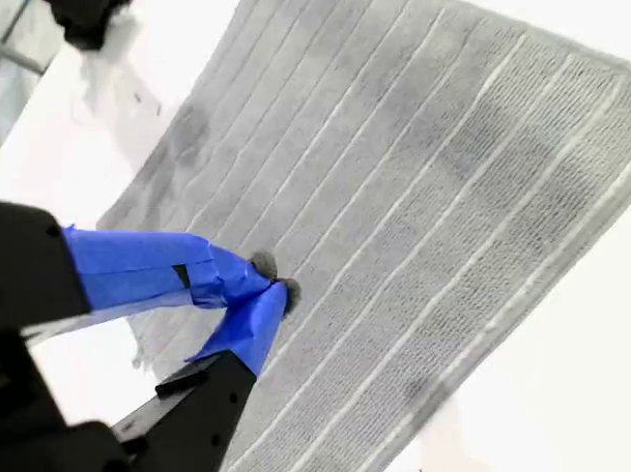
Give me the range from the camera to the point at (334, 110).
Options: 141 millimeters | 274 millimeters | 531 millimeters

274 millimeters

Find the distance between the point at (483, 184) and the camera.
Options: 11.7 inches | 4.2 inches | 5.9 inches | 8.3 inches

8.3 inches

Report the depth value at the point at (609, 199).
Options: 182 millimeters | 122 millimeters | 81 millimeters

182 millimeters

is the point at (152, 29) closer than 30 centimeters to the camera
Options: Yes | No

No

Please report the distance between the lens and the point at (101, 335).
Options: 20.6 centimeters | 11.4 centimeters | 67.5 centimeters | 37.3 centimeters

37.3 centimeters

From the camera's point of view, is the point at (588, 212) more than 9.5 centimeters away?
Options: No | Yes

Yes

